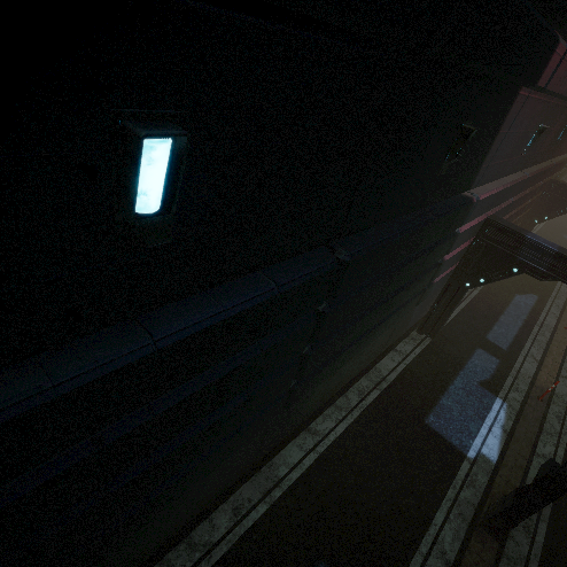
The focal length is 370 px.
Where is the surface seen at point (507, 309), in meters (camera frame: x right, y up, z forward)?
(10.67, -1.24, 17.30)

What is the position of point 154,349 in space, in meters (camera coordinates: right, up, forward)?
(-1.06, -0.55, 3.01)

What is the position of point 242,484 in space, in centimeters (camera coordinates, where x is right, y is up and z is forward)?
(-90, -447, 797)

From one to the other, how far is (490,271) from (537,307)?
29.6 feet

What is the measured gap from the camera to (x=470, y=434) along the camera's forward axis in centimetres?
1062

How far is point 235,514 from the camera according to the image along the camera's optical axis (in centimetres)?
745

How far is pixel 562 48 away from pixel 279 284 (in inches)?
294

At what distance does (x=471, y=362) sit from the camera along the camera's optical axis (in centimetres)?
1340

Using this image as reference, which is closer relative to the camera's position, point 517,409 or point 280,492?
point 280,492

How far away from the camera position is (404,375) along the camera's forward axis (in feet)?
39.3

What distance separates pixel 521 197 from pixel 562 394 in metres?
7.79

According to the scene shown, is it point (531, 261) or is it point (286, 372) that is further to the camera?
point (531, 261)

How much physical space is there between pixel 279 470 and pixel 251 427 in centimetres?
319

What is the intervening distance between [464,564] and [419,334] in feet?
25.2

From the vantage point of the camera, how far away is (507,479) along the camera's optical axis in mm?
9651

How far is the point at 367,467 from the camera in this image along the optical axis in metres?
8.99

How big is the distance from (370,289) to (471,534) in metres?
6.60

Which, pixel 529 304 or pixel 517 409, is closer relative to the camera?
pixel 517 409

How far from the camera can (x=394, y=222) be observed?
636 cm

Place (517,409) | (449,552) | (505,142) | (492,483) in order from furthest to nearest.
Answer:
(517,409), (492,483), (505,142), (449,552)

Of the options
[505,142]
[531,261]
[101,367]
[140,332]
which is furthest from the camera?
[531,261]

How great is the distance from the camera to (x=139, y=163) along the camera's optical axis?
2.07 metres

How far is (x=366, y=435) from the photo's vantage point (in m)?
9.75
